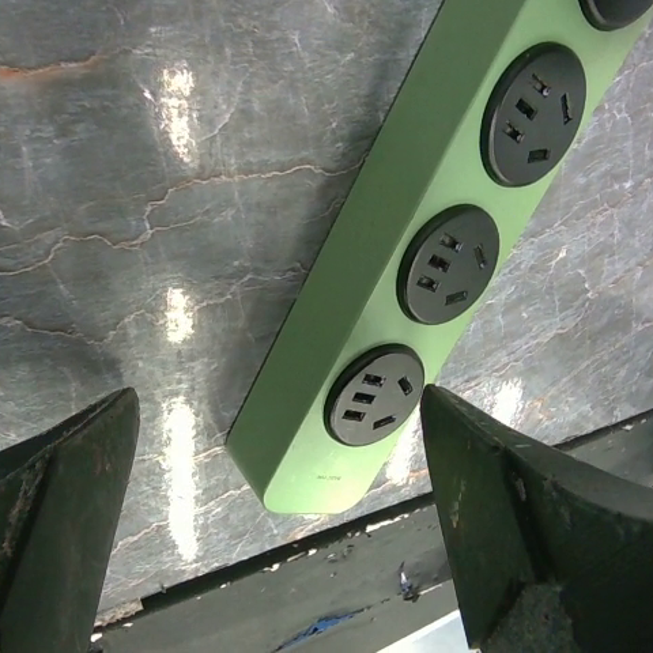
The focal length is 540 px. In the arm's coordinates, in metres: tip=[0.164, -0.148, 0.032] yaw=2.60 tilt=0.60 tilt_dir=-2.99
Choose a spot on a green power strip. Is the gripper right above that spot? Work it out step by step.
Green power strip: at (422, 169)
Where the gripper would land: (239, 351)
Gap right in the image ≈ 0.045 m
Gap up in the image ≈ 0.057 m
Image right, in the arm's axes = (cos(yaw), sin(yaw)) = (cos(2.60), sin(2.60)) = (-0.857, 0.516)
Image up, in the arm's axes = (-sin(yaw), cos(yaw)) = (-0.516, -0.857)
Move = gap right × image right + gap up × image up = 0.045 × (-0.857, 0.516) + 0.057 × (-0.516, -0.857) = (-0.068, -0.026) m
Goal = tip + move = (0.164, -0.148) + (-0.068, -0.026) = (0.096, -0.174) m
Distance to move = √((-0.068)² + (-0.026)²) = 0.073 m
Lined up (within 0.02 m)? 0.073 ≥ 0.02, so no
